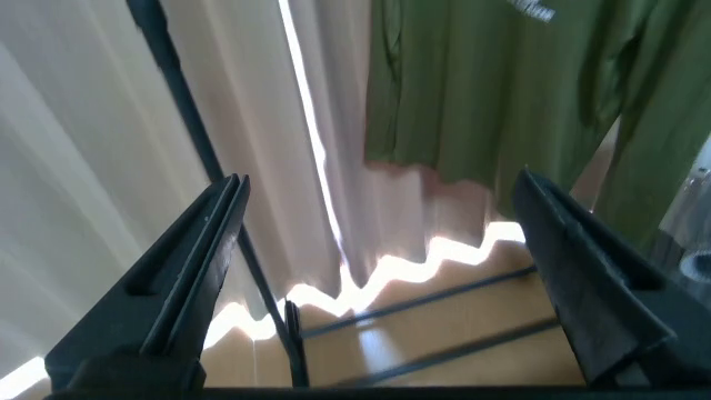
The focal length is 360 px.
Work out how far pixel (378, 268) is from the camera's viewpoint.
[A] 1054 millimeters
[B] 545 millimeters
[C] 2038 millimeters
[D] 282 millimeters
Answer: [A] 1054 millimeters
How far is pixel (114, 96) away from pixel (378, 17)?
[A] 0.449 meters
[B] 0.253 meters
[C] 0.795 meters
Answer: [A] 0.449 meters
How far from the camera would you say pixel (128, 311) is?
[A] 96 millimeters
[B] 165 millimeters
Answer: [A] 96 millimeters
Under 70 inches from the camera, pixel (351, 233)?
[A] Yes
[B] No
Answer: [A] Yes
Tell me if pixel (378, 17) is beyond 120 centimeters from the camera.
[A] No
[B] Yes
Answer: [A] No
